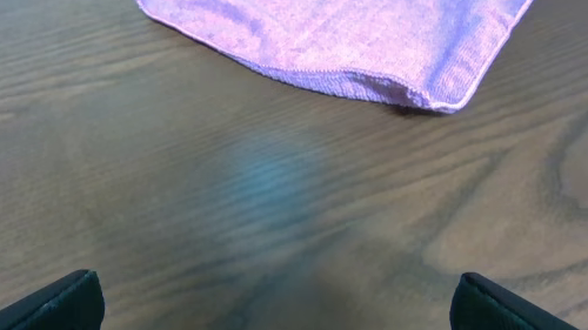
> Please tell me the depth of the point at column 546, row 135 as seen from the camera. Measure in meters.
The depth is 0.248 m.
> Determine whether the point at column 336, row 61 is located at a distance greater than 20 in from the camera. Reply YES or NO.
NO
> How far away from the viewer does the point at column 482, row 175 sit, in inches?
About 9.1 in.
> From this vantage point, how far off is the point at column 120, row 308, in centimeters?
19.0 cm from the camera.
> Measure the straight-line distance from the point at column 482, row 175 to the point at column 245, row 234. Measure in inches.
roughly 5.7 in
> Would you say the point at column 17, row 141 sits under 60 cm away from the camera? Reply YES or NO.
YES
